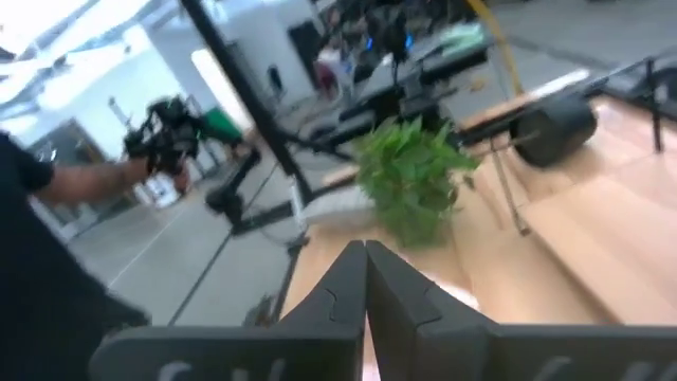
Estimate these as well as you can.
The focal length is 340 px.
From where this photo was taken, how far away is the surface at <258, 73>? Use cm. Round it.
about 547 cm
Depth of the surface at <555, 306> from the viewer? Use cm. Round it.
about 40 cm
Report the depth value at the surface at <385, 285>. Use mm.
about 79 mm
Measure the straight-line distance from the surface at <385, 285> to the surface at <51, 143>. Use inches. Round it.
about 240 in
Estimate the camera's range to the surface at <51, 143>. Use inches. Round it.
about 184 in
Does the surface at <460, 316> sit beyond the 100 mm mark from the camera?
no
